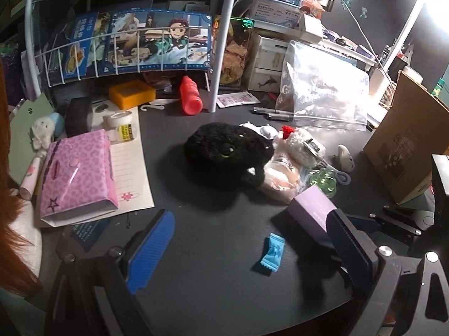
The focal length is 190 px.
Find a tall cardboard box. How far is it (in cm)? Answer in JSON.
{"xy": [400, 137], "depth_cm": 24.9}
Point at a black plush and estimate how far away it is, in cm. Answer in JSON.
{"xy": [220, 152], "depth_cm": 19.6}
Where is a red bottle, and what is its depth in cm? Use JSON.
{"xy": [192, 104], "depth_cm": 28.9}
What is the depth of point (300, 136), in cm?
25.5
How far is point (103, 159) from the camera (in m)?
0.166
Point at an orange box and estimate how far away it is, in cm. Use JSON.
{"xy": [135, 93], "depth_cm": 26.9}
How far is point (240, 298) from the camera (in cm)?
13.7
